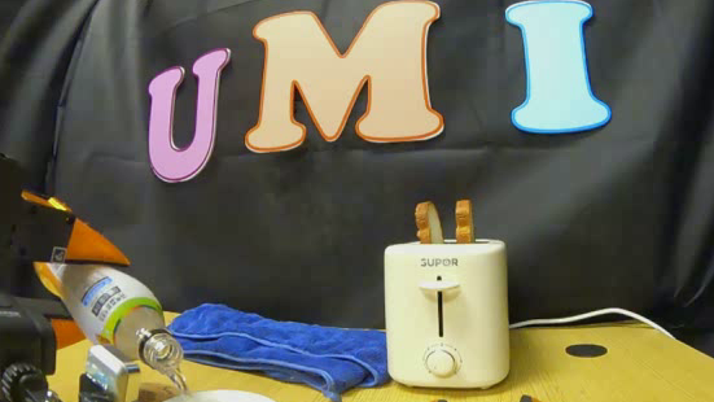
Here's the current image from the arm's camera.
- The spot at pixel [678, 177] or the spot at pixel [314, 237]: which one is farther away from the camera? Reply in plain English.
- The spot at pixel [314, 237] is further.
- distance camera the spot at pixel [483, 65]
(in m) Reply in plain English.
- Around 0.78 metres.
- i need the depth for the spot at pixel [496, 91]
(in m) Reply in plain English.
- About 0.77 metres.
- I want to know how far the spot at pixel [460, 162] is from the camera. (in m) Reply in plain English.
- Around 0.78 metres.
